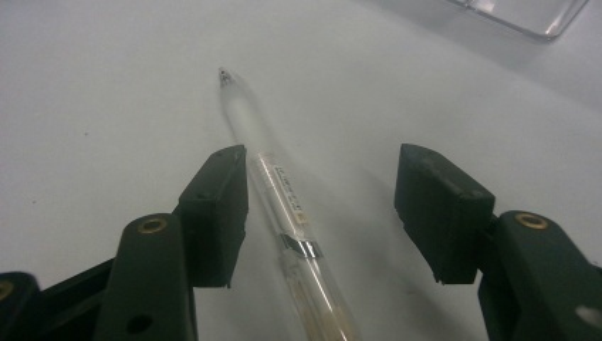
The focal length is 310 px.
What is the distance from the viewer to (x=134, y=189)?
0.413 feet

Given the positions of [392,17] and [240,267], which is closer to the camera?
[240,267]

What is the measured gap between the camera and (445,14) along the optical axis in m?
0.154

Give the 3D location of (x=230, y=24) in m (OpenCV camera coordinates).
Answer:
(-0.038, -0.078, 0.166)

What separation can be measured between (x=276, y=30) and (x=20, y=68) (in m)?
0.139

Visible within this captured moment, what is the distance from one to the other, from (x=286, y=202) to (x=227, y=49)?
0.090m

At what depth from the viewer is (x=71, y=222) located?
0.122 m

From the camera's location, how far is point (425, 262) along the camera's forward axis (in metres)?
0.104

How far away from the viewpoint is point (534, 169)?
0.114m

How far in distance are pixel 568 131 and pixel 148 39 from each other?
0.202 m

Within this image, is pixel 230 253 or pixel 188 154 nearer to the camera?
pixel 230 253

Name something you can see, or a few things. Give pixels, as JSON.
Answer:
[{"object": "clear pen", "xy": [280, 192]}]

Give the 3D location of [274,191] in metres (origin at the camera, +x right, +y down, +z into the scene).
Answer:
(-0.010, 0.008, 0.119)

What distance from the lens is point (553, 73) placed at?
13.3cm

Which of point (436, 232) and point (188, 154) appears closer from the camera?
point (436, 232)

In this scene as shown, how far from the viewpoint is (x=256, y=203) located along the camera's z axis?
11.9 cm

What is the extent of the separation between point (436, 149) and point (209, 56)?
117 millimetres

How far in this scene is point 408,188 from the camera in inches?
3.56
